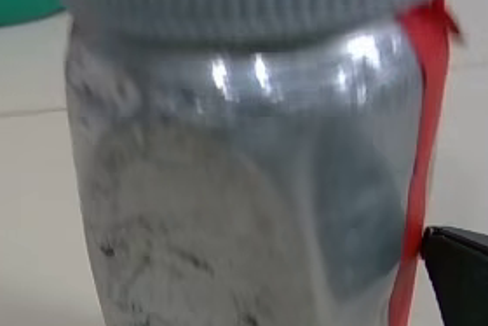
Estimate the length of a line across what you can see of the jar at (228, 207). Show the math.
Real size ≈ 4.6 cm
Edge pixels: (82, 211), (426, 202)
Size in pixels = √((426 − 82)² + (211 − 202)²) = 344 px
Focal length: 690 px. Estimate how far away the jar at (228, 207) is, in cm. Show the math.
Depth = focal length × real size ÷ size in pixels = 690 × 4.6 ÷ 344 = 9.2 cm
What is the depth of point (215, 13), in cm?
7.0
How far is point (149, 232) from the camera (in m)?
0.088
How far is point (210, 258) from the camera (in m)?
0.086
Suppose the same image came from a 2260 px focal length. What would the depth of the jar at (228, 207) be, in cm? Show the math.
Depth = focal length × real size ÷ size in pixels = 2260 × 4.6 ÷ 344 = 30.2 cm
